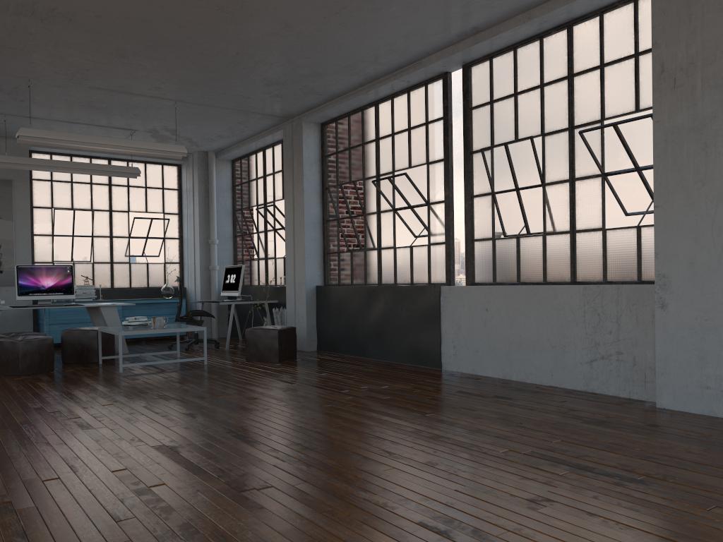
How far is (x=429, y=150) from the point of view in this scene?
274 inches

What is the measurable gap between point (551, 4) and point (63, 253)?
8.64 metres

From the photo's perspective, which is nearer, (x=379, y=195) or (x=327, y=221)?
(x=379, y=195)

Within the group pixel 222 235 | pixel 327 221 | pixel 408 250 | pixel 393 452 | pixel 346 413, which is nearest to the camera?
pixel 393 452

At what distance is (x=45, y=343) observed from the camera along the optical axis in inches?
275

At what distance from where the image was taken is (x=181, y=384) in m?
5.95

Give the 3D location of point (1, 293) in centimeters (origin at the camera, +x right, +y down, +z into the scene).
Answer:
(-554, 8, 961)

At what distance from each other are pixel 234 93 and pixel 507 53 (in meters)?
3.35

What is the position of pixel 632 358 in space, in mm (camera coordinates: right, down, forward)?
(2109, 543, 4876)

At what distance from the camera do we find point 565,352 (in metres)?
5.37

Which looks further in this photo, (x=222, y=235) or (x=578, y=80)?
(x=222, y=235)

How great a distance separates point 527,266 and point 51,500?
14.5 ft

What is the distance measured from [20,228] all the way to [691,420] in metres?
9.56

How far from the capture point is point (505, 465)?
319 centimetres

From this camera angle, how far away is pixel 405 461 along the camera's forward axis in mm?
3280

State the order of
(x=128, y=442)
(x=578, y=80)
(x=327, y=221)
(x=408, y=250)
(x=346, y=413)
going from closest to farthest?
1. (x=128, y=442)
2. (x=346, y=413)
3. (x=578, y=80)
4. (x=408, y=250)
5. (x=327, y=221)

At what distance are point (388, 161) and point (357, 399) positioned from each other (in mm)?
3520

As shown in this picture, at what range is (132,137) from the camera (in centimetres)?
974

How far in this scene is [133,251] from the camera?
11.3 metres

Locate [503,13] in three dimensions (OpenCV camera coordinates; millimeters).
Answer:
(1233, -2393, 5450)

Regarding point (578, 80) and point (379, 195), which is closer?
point (578, 80)

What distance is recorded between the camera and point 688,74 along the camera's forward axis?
430 cm

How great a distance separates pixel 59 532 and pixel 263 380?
147 inches
